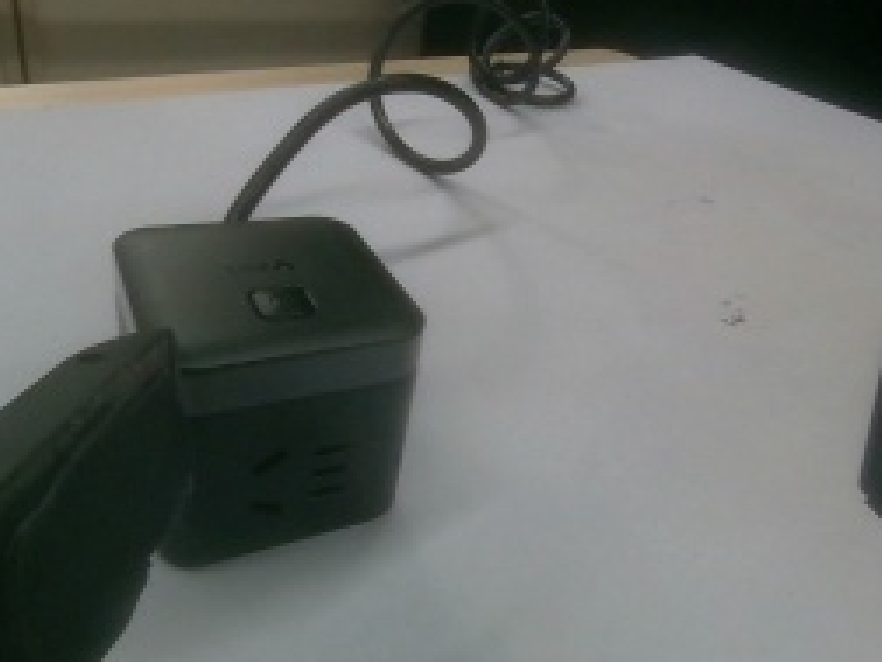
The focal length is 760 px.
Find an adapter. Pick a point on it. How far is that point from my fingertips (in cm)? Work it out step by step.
Where the fingertips would meet: pixel (513, 362), depth ~ 11.4 cm
Adapter: pixel (292, 316), depth ~ 16.1 cm
Forward = object depth - fingertip depth = 16.1 - 11.4 = 4.7 cm
Right of the fingertips ~ -4.3 cm
Down from the fingertips ~ -0.7 cm
Straight-line distance = sqrt(forward**2 + right**2 + down**2) = sqrt(4.7**2 + (-4.3)**2 + (-0.7)**2) = 6.4 cm
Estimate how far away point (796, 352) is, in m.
0.300
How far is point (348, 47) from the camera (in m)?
1.742
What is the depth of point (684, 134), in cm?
51.4
